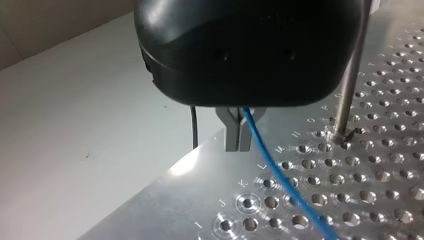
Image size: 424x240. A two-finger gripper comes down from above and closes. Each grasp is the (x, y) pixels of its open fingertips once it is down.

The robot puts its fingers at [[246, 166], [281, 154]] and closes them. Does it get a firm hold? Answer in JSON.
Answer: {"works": true}

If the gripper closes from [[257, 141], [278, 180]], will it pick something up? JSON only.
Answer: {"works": true}

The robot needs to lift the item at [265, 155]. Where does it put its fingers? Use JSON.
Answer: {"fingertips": [[244, 182], [295, 161]]}

